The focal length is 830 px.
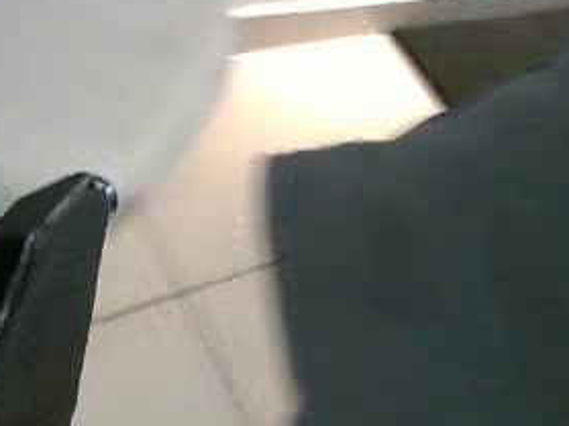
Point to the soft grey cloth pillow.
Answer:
(486, 302)

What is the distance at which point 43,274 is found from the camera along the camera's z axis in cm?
8.6

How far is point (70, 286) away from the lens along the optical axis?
97 millimetres

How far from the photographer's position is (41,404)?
0.089 metres

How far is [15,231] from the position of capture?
0.086m

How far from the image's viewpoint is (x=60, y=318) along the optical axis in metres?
0.093

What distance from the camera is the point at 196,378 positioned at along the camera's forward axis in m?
0.936

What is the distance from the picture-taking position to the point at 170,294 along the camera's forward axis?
0.987m
